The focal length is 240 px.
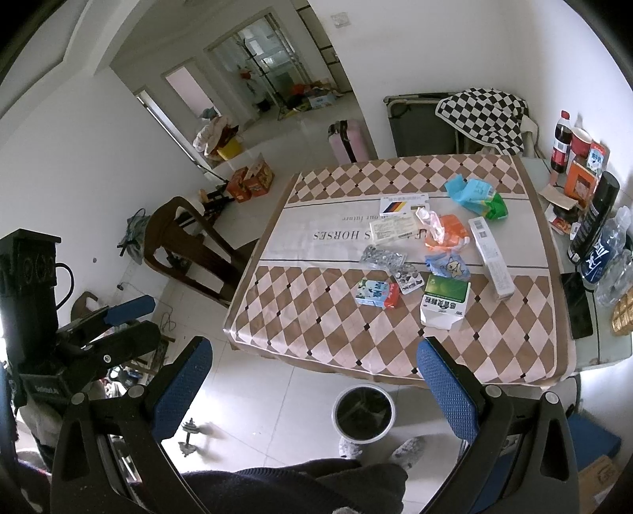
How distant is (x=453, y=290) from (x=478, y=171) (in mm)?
469

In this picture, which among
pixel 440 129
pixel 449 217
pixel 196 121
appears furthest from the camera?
pixel 196 121

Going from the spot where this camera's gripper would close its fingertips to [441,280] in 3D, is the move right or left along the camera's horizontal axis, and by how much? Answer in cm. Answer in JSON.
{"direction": "right", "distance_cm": 25.6}

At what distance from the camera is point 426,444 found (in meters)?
0.808

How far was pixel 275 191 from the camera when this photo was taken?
238.9 centimetres

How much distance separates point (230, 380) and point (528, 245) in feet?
5.219

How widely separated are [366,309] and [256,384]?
1049mm

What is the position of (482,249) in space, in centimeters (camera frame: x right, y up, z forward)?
(39.1, 4.0, 49.4)

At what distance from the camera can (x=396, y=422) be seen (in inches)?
36.37

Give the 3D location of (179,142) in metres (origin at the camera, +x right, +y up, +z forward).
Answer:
(-1.878, 1.666, 2.612)

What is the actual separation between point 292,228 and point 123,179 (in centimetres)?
240.0

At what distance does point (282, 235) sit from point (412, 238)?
0.413m

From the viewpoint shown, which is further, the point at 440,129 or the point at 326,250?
the point at 440,129

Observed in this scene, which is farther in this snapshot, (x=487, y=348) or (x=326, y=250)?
(x=326, y=250)

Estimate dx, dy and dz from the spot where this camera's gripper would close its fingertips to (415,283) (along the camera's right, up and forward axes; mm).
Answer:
(221, -3, 405)

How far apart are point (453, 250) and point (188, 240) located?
4.161 feet

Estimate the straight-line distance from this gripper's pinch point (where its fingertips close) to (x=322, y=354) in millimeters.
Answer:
432

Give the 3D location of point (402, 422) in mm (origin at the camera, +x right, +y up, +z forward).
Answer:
(384, -719, 912)

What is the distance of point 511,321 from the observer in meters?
0.393

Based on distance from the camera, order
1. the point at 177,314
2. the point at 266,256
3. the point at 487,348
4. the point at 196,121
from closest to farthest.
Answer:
the point at 487,348, the point at 266,256, the point at 177,314, the point at 196,121

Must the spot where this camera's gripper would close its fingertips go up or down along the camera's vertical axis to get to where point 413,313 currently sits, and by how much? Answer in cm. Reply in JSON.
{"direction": "down", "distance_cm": 6.7}

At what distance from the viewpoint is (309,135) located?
9.878 feet

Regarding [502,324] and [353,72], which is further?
[353,72]

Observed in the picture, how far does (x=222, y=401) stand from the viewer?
1264mm

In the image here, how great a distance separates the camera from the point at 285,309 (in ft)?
2.086

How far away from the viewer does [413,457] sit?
782mm

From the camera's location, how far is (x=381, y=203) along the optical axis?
71.1 cm
